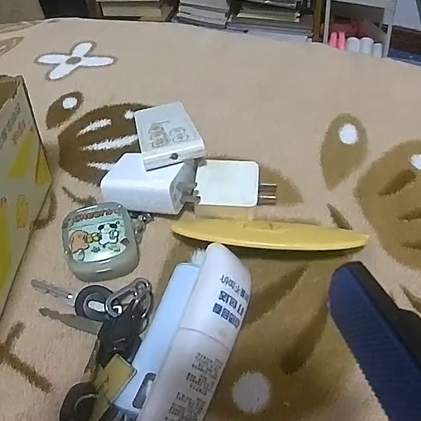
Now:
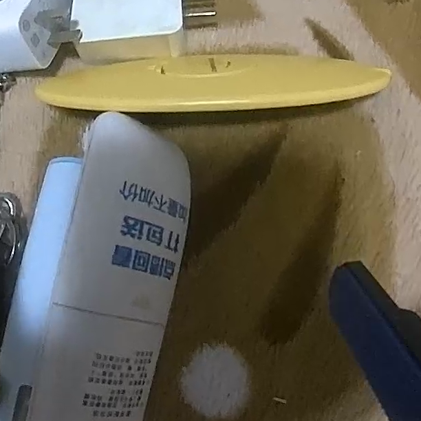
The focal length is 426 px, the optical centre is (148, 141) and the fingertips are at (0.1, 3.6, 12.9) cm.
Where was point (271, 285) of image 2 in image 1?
[288, 343]
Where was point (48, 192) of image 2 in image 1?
[176, 278]
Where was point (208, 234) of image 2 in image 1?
[256, 314]
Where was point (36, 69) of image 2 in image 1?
[170, 214]
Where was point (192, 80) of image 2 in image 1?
[259, 232]
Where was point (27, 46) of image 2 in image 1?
[170, 200]
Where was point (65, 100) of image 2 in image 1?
[189, 233]
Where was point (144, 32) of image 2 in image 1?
[235, 204]
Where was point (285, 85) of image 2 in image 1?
[310, 239]
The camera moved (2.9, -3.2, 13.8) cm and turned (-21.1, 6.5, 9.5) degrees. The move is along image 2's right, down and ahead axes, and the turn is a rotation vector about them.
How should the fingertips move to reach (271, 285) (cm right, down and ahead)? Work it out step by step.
Same point in image 1: (288, 343)
Lens distortion: too large to triangulate
Estimated depth ≈ 14.1 cm
Right of the camera ≈ 4.4 cm
Down from the camera ≈ 5.1 cm
From the fingertips = (right, down, depth) − fingertips = (4.4, 5.1, 14.1) − (0.1, 3.6, 12.9) = (4.3, 1.5, 1.2) cm
Between the fingers? maybe
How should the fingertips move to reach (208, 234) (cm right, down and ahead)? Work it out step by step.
Same point in image 1: (256, 314)
Lens distortion: too large to triangulate
Estimated depth ≈ 15.3 cm
Right of the camera = (x − centre x) × depth ÷ focal length = (208 − 148) × 15.3 ÷ 426 = 2.2 cm
Down from the camera = (y − centre y) × depth ÷ focal length = (234 − 141) × 15.3 ÷ 426 = 3.3 cm
From the fingertips = (right, down, depth) − fingertips = (2.2, 3.3, 15.3) − (0.1, 3.6, 12.9) = (2.1, -0.3, 2.4) cm
Between the fingers? no
